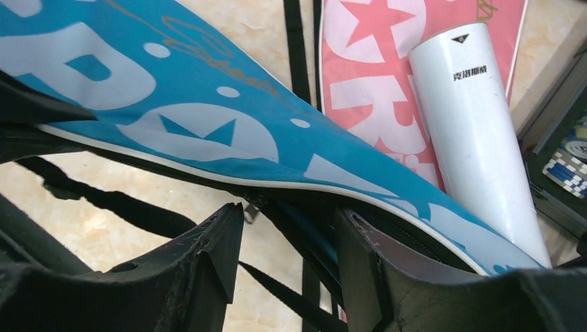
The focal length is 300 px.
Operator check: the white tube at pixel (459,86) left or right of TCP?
right
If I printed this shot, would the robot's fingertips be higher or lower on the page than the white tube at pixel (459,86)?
lower
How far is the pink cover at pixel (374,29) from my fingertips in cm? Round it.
23
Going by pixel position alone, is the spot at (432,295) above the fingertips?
no
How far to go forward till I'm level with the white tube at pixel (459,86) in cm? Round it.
13
